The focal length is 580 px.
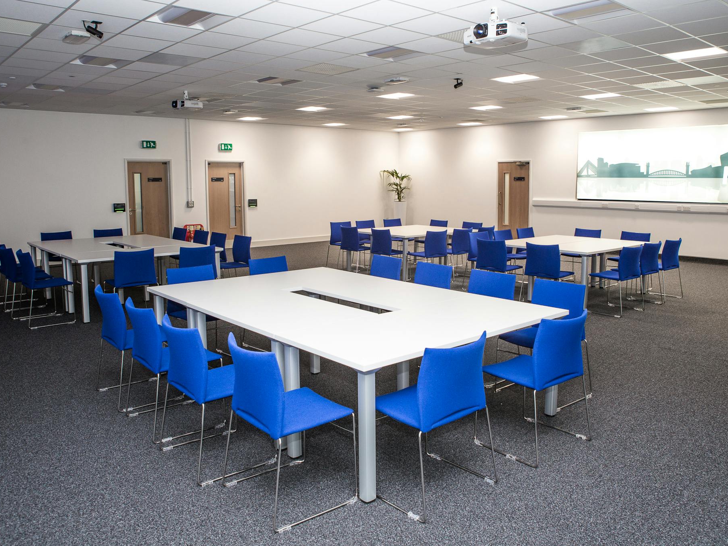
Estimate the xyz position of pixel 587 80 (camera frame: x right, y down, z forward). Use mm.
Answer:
(3179, -2745, 8228)

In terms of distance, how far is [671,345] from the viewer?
5954 mm

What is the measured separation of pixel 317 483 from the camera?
332 cm

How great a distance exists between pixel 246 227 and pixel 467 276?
655 centimetres

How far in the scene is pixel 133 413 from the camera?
4.35 meters

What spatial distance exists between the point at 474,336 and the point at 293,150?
12.6m

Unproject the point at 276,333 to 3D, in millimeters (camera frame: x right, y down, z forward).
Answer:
(-519, 361, 3492)

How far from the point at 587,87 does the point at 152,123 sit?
906cm

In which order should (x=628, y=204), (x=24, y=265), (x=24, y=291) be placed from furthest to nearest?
(x=628, y=204) → (x=24, y=291) → (x=24, y=265)

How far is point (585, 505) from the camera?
3.04m

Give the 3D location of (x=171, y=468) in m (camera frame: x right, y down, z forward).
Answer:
(-1.15, 1.17, 3.52)

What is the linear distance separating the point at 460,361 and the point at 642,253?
5.55m

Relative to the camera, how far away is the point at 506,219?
15.1 meters

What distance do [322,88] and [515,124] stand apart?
707 cm

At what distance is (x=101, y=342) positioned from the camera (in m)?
4.93

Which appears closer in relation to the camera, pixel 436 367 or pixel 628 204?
pixel 436 367

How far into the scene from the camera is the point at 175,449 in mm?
3773

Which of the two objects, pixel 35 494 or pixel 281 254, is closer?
pixel 35 494

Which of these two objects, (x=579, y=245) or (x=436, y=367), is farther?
(x=579, y=245)

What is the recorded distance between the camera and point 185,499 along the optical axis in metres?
3.17

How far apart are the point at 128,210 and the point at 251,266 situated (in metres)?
8.06

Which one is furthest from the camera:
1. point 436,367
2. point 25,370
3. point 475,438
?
point 25,370

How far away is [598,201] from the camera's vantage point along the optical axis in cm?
1316
